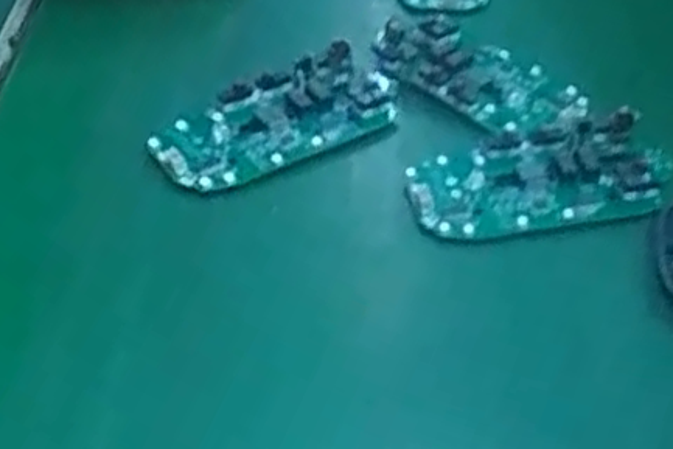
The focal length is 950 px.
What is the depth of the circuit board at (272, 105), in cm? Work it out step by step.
Opposite edges: (161, 169), (383, 76)
Real size ≈ 9.0 cm
Size in pixels = √((383 - 161)² + (169 - 76)²) = 241 px
Distance from the camera = focal length × real size / size in pixels = 950 × 9.0 / 241 = 35.5 cm
